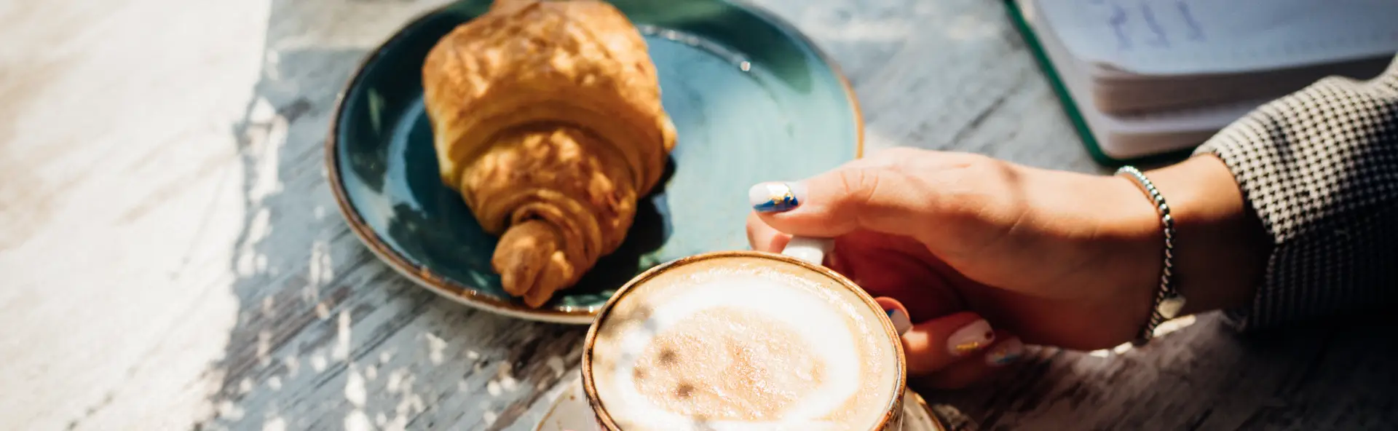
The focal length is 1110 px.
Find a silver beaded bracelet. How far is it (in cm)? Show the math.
Pixel: (1166, 287)
Endpoints: (1139, 169), (1153, 336)
Apparent span = √((1153 − 1139)² + (336 − 169)²) = 168 px
Actual span ≈ 5.6 cm
Distance from the camera = focal length × actual span ÷ apparent span = 1110 × 5.6 ÷ 168 = 37.0 cm
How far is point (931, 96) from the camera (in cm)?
49.4
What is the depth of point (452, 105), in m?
0.42
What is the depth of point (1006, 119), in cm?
48.1
